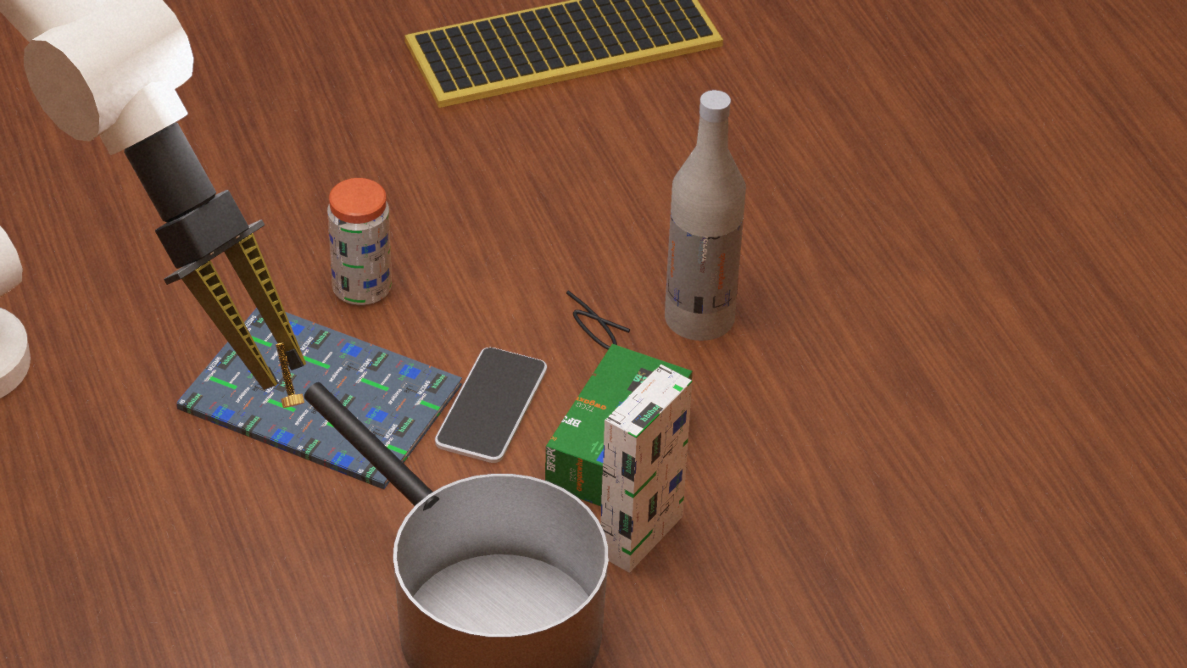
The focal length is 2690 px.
The bottle at (705, 231) — depth? (in cm) Spell it out.
Two hundred seventy-six centimetres

depth from camera for the jar at (359, 242)
(in cm) Spell it out.
Two hundred eighty-two centimetres

How far is the pot at (488, 565) away from the book at (348, 372)? (in cm) Spell it out.
Thirty centimetres

Give the depth of the book at (348, 372) relative to the camera. (in cm) Spell it out.
Two hundred eighty-one centimetres

How far does pixel (516, 414) sit from the jar at (359, 242)? (in cm) Spell it out.
Twenty-five centimetres

From this vantage point, how far off is the pot at (488, 565)? (in cm) Spell it out.
Two hundred sixty-three centimetres

